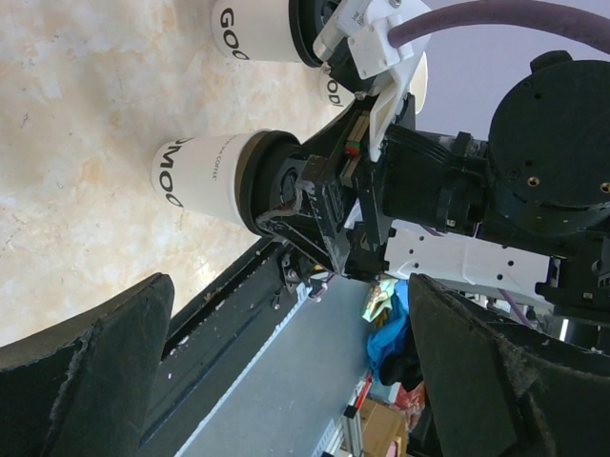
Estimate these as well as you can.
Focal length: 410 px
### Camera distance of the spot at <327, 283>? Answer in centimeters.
74.3 centimeters

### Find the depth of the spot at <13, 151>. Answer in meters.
0.275 meters

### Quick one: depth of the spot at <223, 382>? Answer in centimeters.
51.6 centimeters

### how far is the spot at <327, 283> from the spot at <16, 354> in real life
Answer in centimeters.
68.0 centimeters

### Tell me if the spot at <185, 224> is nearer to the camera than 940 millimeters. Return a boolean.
true

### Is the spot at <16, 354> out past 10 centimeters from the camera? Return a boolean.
false

